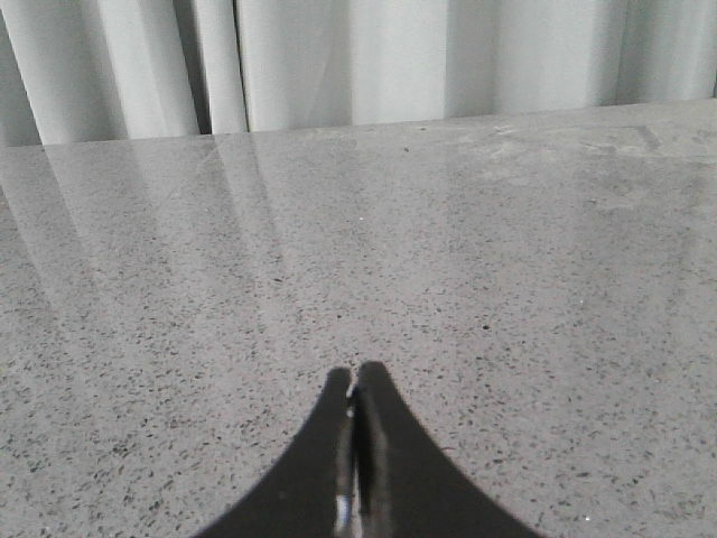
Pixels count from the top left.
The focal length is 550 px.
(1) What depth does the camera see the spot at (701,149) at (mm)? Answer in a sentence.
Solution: The spot at (701,149) sits 470 millimeters from the camera.
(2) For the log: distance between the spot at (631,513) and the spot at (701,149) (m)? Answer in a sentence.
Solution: Between the spot at (631,513) and the spot at (701,149), the distance is 0.398 meters.
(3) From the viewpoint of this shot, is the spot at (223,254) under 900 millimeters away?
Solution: Yes
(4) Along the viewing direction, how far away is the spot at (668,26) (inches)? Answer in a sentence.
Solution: The depth of the spot at (668,26) is 23.5 inches.
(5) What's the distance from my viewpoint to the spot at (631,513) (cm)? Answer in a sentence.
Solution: The distance between the lens and the spot at (631,513) is 17.5 centimeters.
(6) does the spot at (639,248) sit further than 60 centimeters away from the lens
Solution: No
